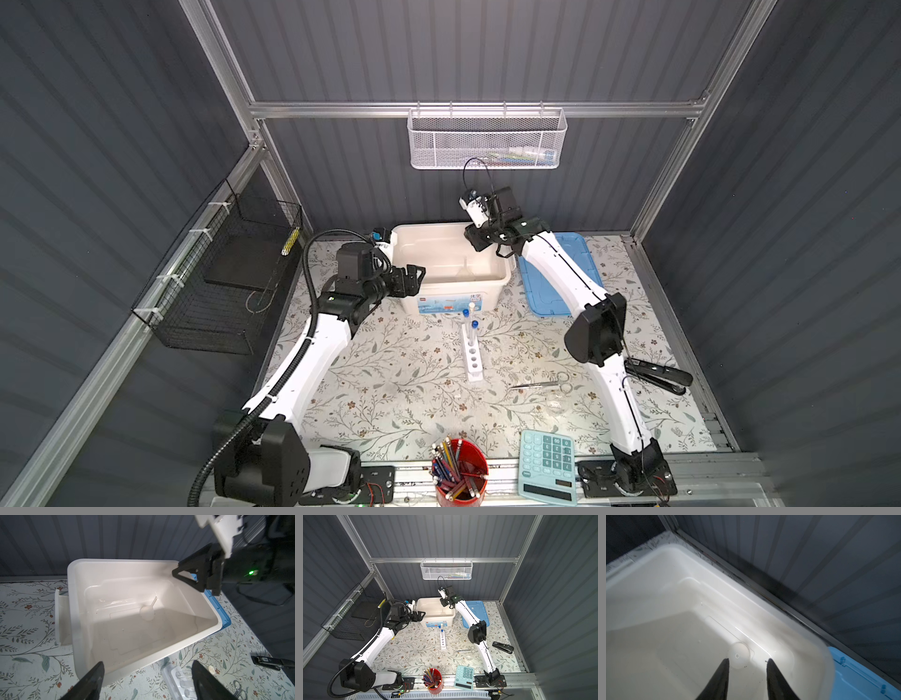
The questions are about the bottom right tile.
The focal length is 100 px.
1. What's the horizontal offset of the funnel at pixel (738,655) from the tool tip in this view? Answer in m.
left 0.023
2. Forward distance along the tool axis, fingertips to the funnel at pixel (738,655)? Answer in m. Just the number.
0.129
